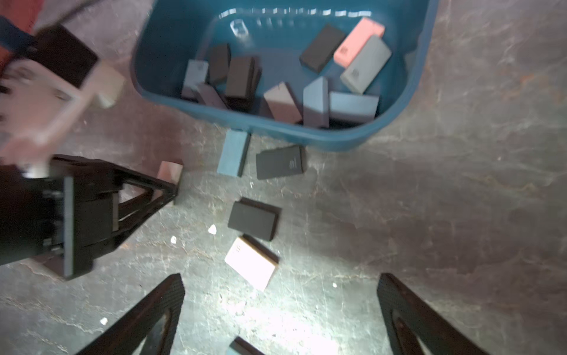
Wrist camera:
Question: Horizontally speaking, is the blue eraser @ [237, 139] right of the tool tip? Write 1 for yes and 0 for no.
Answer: 0

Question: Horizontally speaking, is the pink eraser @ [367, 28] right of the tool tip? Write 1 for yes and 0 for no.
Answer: 1

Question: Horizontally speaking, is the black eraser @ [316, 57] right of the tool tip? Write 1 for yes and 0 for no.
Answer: 1

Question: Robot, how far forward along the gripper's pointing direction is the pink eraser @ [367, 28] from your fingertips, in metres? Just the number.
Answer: 0.166

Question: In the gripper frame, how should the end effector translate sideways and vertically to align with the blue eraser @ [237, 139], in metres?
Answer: 0.046 to the left and 0.025 up

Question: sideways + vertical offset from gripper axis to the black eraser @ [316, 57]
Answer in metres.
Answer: 0.035 to the right and 0.097 up

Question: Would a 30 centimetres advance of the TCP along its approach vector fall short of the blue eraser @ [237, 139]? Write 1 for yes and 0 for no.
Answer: 0

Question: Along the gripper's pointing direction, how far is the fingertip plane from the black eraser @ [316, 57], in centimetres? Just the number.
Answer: 16.6

